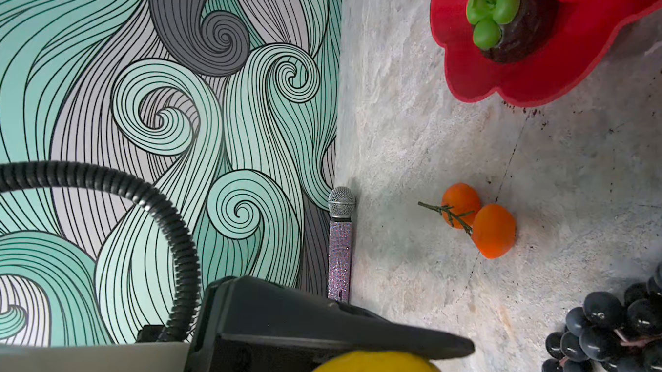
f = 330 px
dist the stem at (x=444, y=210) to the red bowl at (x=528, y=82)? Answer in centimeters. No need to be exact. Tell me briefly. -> approx 13 cm
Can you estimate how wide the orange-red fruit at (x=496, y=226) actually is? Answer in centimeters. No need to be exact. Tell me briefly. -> Probably around 4 cm.
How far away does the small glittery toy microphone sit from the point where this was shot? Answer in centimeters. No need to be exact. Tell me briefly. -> 58 cm or so.
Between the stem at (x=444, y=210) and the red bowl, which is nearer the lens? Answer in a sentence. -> The closer one is the red bowl.
